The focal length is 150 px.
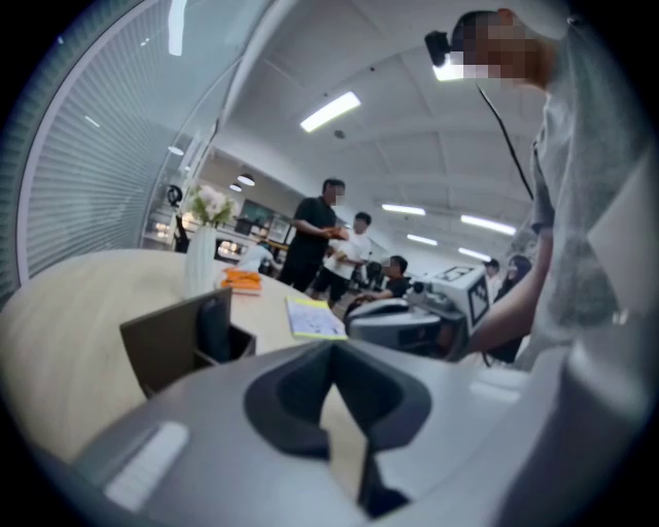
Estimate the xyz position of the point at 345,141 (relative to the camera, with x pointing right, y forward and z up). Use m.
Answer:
(0.326, 3.105, 2.894)

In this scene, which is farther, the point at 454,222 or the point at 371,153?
the point at 454,222

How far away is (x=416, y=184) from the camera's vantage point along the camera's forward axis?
11.661 feet

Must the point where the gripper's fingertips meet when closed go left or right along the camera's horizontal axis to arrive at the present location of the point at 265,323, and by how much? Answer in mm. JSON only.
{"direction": "left", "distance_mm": 198}

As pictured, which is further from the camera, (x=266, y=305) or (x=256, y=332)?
(x=266, y=305)

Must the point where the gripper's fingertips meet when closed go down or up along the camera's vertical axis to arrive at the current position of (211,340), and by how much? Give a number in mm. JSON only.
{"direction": "down", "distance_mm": 40}

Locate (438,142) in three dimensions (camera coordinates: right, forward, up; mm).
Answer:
(2004, 2134, 2289)

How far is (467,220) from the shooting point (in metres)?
2.70

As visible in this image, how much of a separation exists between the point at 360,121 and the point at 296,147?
160.0cm

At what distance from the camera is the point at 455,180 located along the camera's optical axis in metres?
2.72

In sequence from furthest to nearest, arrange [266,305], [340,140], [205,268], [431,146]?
1. [340,140]
2. [431,146]
3. [266,305]
4. [205,268]

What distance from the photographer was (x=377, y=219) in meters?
5.40

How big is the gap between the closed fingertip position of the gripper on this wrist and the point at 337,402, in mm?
240

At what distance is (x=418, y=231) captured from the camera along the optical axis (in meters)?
5.30

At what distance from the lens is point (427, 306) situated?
0.570 ft

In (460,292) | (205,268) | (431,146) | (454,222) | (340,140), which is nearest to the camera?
(460,292)

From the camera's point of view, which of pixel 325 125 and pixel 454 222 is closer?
pixel 325 125

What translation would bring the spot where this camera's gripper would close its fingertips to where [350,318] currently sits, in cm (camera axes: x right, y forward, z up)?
(1.4, 6.2, -1.0)

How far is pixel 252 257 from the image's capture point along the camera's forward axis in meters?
2.17

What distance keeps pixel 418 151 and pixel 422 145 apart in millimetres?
197

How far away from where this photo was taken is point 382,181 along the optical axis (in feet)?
13.15

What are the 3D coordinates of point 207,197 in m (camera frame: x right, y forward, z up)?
(-0.275, 0.275, 0.148)

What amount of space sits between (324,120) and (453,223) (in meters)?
4.51

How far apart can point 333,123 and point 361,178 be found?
74.16 inches

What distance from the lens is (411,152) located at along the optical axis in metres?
2.70

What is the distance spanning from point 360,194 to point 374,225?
48.41 inches

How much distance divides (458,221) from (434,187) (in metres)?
1.42
